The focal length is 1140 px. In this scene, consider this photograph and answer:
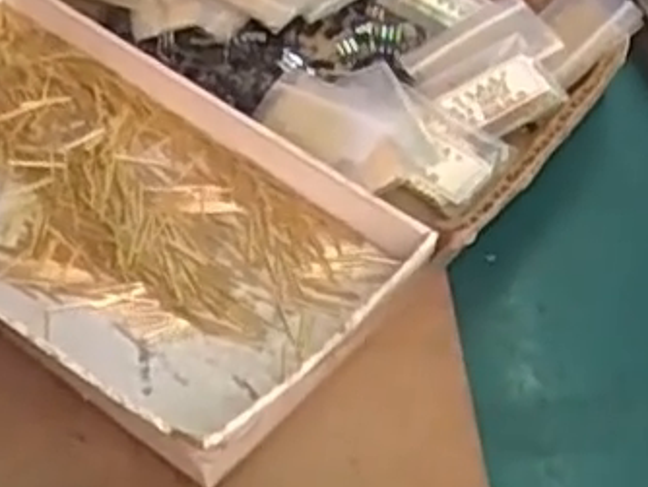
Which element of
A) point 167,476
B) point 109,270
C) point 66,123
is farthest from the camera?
point 66,123

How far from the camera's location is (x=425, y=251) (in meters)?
0.31

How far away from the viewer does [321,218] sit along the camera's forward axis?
0.34 meters

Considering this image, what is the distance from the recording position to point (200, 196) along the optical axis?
0.34 m

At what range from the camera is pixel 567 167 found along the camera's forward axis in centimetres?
36.8

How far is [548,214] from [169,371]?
12.6 centimetres

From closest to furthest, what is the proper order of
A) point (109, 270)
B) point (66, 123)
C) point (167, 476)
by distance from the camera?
point (167, 476), point (109, 270), point (66, 123)

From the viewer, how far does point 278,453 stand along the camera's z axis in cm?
29.4

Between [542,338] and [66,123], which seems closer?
[542,338]

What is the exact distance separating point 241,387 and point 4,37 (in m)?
0.16

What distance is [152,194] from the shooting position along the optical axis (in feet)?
1.13

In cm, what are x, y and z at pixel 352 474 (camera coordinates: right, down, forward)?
(0.7, 5.8, 29.1)

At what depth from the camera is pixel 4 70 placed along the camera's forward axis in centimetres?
37.6

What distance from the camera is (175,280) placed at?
12.72 inches

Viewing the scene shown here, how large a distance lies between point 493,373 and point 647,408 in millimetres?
43

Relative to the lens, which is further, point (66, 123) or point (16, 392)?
point (66, 123)

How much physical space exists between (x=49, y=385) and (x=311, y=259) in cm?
7.9

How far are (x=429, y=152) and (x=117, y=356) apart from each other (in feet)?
0.35

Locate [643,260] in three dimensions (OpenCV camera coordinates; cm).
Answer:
(9.6, 0.5, 33.9)

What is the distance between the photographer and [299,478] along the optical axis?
291 mm

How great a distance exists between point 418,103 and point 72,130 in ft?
0.35

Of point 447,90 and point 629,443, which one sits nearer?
point 629,443

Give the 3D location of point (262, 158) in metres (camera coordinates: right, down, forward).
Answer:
(-0.018, -0.026, 0.349)
